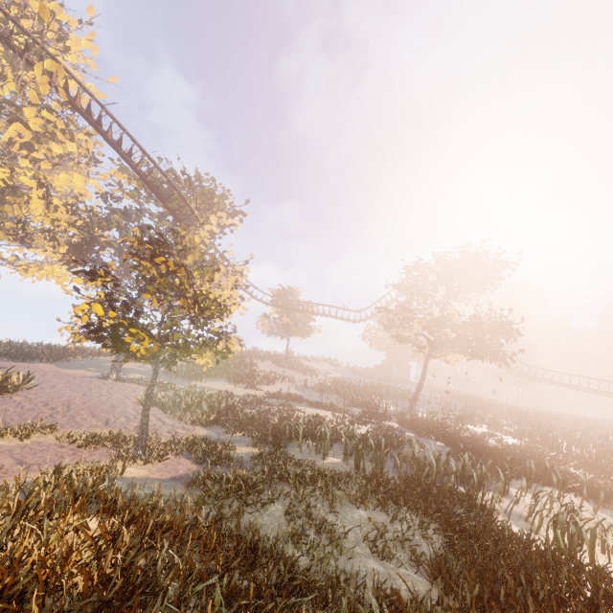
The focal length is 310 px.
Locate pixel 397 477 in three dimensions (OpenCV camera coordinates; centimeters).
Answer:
(305, 577, 1034)

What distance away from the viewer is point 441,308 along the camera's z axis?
23812mm

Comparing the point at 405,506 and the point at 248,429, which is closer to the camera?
the point at 405,506

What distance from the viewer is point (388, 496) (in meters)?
7.91

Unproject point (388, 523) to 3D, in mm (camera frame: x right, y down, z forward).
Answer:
(1772, 4695, 6633)

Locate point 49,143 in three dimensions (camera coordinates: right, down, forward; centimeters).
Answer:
(-2356, -1496, 2808)

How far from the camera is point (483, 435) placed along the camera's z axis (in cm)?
2381

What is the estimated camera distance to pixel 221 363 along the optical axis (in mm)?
37562

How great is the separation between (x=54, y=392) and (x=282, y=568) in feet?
54.5

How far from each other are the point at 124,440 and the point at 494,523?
1144cm

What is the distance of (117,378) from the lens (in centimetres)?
2366

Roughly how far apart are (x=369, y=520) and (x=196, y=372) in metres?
26.6

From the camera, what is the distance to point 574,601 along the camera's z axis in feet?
14.3

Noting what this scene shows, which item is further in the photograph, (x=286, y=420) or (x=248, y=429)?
(x=286, y=420)

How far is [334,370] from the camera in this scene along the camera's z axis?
5519cm

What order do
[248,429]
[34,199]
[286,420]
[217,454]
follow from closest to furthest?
1. [217,454]
2. [248,429]
3. [286,420]
4. [34,199]

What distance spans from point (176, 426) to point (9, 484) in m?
8.15

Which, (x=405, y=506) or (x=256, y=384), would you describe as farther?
(x=256, y=384)

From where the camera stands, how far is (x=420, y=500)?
339 inches

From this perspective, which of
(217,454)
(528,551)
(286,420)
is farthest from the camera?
(286,420)

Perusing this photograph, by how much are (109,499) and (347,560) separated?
4149 mm

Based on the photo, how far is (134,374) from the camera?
27094mm

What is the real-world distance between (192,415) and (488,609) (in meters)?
13.0
